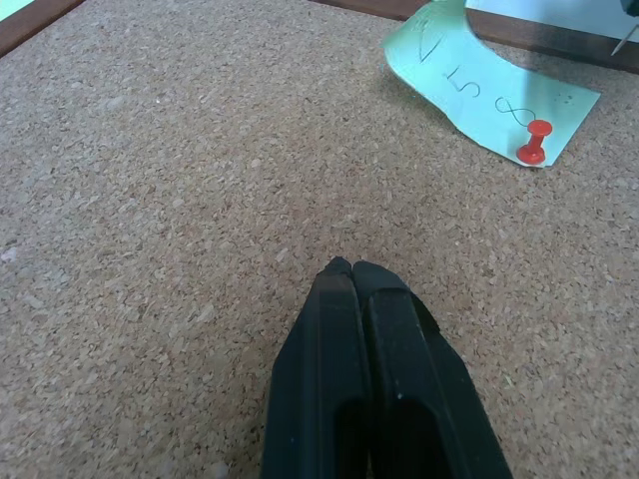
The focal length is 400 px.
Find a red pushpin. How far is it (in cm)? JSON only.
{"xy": [534, 140], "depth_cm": 12.3}
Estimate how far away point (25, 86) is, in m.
0.151
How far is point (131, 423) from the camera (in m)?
0.087
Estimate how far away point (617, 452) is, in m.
0.083
